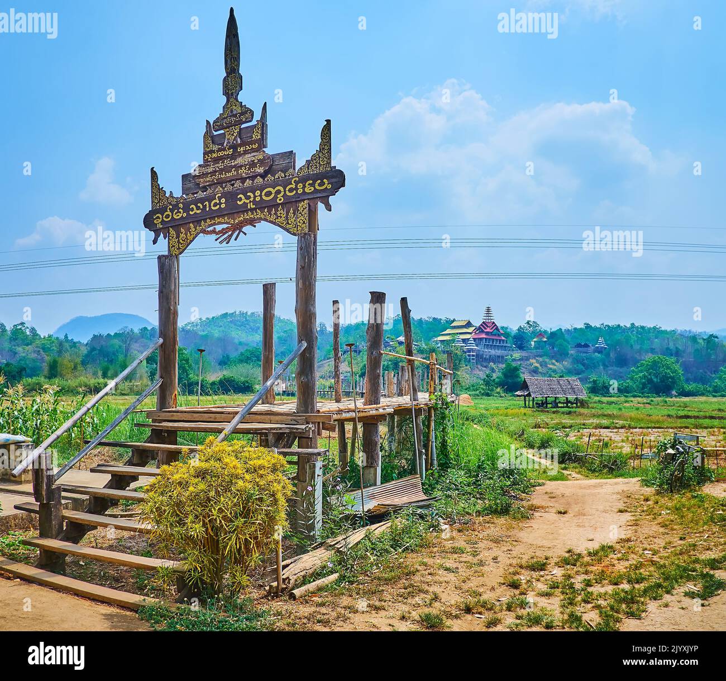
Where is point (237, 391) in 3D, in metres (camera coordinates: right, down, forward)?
(-7.91, 3.17, 36.53)

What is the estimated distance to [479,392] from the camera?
51875 millimetres

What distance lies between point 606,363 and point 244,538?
73.4 m

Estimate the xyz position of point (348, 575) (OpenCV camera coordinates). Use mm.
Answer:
(-148, 2335, 5797)

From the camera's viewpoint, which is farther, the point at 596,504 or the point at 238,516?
the point at 596,504

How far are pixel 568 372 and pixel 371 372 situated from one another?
6571cm

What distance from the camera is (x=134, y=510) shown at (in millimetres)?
7723

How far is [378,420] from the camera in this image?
8922mm

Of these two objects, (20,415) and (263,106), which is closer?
(263,106)

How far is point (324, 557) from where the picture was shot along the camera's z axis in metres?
5.92

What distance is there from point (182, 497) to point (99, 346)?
56.2m

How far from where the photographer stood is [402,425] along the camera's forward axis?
1109 centimetres

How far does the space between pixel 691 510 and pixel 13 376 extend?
105 ft

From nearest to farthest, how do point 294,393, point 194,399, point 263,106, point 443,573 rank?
1. point 443,573
2. point 263,106
3. point 194,399
4. point 294,393

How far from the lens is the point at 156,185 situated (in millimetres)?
8391

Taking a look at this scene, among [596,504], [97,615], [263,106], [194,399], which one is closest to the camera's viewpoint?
[97,615]

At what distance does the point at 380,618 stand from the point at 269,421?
294 centimetres

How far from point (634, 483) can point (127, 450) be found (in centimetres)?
1106

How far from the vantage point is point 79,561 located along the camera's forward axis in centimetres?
623

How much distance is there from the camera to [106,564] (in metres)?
6.20

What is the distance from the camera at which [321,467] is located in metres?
6.48

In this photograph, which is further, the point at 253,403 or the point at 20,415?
the point at 20,415

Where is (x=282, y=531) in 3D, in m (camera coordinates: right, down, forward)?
(-0.72, 1.71, 5.21)
